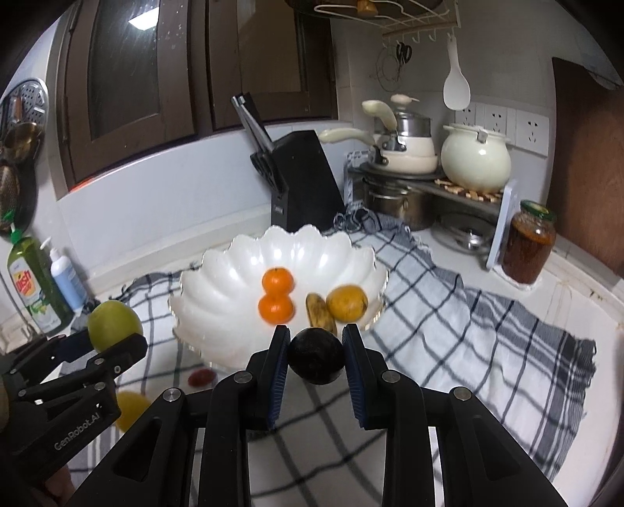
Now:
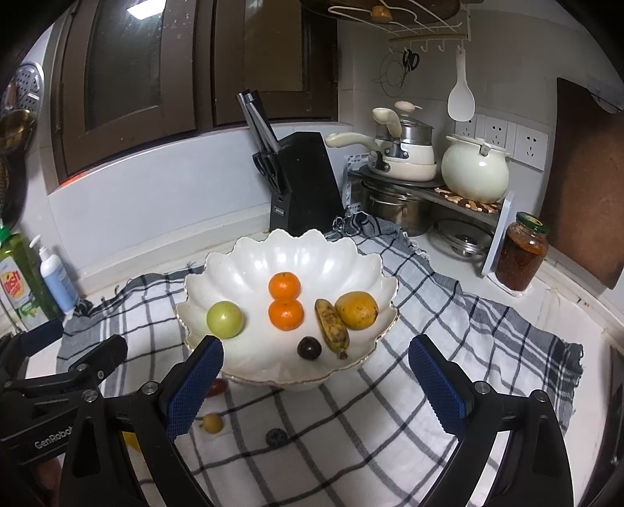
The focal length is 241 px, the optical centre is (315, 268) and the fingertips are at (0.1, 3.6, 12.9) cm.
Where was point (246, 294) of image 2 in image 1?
[241, 289]
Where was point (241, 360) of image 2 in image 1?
[228, 352]
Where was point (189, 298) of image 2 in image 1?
[184, 293]
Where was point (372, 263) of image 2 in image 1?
[365, 257]
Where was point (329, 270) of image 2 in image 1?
[324, 265]
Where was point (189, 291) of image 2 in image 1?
[184, 286]
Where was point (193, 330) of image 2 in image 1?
[185, 323]
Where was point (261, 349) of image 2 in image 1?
[248, 341]
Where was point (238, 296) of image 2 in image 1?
[233, 292]
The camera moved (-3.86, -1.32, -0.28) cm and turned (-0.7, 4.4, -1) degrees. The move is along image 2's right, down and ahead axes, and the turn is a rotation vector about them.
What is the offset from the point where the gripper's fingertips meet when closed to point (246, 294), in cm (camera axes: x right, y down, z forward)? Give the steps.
Same point in image 1: (241, 289)
Lens distortion: small
With the camera's turn undone = (241, 289) rotated by (0.7, -4.4, 1) degrees = (220, 285)
Parallax in x = 220 - 246 = -26 px
Pixels from centre = 220 - 315 = -95 px
Depth = (focal length × move right - pixels from centre × move ahead) / parallax = (241 × (-3.86) - (-95) × (-0.28)) / (-26) = (-930.26 - 26.6) / (-26) = -956.86 / (-26) = 36.8 cm
Right of the camera ≈ -10.8 cm
Down from the camera ≈ 4.1 cm
From the fingertips = (right, down, depth) - fingertips = (-10.8, 4.1, 36.8) - (0.1, 3.6, 12.9) = (-10.9, 0.5, 23.9) cm
Would the fingertips close on that exact spot? no
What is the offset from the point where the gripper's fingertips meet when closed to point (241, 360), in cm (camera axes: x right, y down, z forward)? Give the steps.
Same point in image 1: (228, 352)
Lens distortion: small
With the camera's turn undone = (228, 352) rotated by (0.7, -4.4, 1) degrees = (205, 350)
Parallax in x = 205 - 241 = -36 px
Pixels from centre = 205 - 315 = -110 px
Depth = (focal length × move right - pixels from centre × move ahead) / parallax = (241 × (-3.86) - (-110) × (-0.28)) / (-36) = (-930.26 - 30.8) / (-36) = -961.06 / (-36) = 26.7 cm
Right of the camera ≈ -9.0 cm
Down from the camera ≈ 11.2 cm
From the fingertips = (right, down, depth) - fingertips = (-9.0, 11.2, 26.7) - (0.1, 3.6, 12.9) = (-9.1, 7.6, 13.8) cm
Would the fingertips close on that exact spot? no
